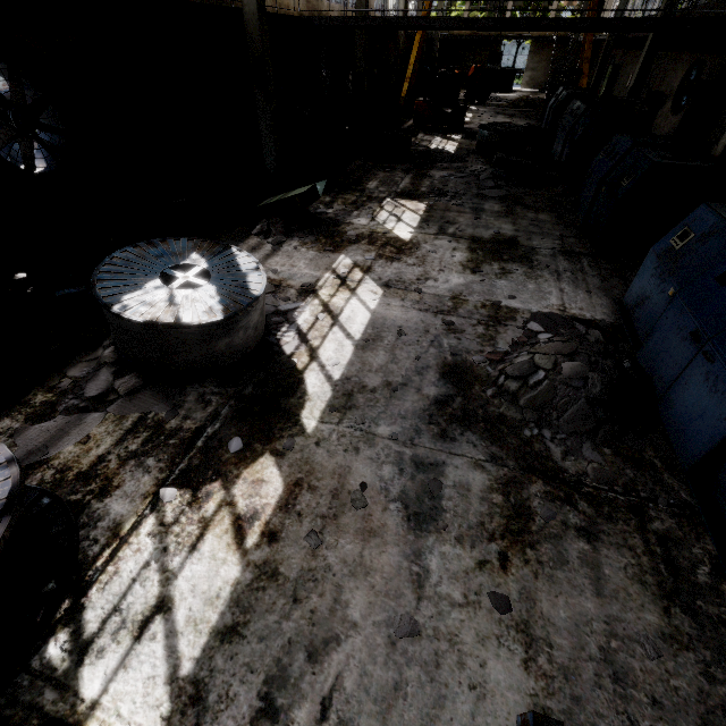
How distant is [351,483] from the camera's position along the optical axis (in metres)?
3.74

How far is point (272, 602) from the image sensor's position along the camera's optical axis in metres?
2.94

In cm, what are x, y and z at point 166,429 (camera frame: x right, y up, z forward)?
(-229, -77, 423)

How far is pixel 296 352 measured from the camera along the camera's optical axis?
5312 mm

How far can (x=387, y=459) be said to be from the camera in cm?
396

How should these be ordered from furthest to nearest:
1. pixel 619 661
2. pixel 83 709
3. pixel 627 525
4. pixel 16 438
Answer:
pixel 16 438, pixel 627 525, pixel 619 661, pixel 83 709

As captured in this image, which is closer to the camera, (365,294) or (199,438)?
(199,438)

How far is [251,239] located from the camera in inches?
326

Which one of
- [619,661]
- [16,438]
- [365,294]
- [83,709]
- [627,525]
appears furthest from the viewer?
[365,294]

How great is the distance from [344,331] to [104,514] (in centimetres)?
367

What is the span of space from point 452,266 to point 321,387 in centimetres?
426

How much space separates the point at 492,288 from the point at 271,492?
531 cm

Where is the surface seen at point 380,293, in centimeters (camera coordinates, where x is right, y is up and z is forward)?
(32, 127, 660)

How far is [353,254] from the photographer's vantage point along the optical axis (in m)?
7.78

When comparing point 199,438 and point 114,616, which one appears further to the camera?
point 199,438

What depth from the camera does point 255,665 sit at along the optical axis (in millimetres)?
2645

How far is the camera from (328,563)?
10.4 feet

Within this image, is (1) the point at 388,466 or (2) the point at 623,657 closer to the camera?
(2) the point at 623,657

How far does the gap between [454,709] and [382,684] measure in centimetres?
50

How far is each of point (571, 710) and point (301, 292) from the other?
6062mm

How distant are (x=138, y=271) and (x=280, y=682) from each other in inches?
185

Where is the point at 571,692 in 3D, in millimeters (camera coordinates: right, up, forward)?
(1467, -2323, 2559)

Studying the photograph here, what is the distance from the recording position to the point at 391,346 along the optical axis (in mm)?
5445
